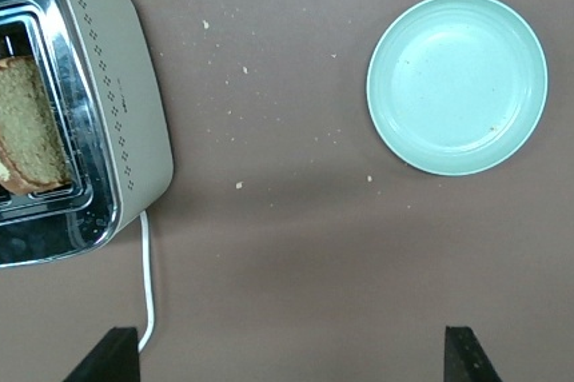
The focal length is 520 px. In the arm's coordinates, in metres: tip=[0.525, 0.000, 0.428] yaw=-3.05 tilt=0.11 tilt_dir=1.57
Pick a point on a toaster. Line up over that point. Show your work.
Toaster: pixel (114, 103)
Going straight down, the gripper lands at: (320, 123)
Error right in the image ~ -0.173 m
Error up in the image ~ 0.043 m
Image right, in the arm's axes = (cos(yaw), sin(yaw)) = (cos(-3.05), sin(-3.05)) = (-0.996, -0.091)
Image up, in the arm's axes = (-sin(yaw), cos(yaw)) = (0.091, -0.996)
Move = error right * image right + error up * image up = -0.173 * (-0.996, -0.091) + 0.043 * (0.091, -0.996) = (0.176, -0.027) m
Target = tip + move = (0.525, 0.000) + (0.176, -0.027) = (0.701, -0.027) m
Length of the move = sqrt(0.176**2 + (-0.027)**2) = 0.178 m
Lined up before the move (within 0.02 m)? 0.178 >= 0.02, so no
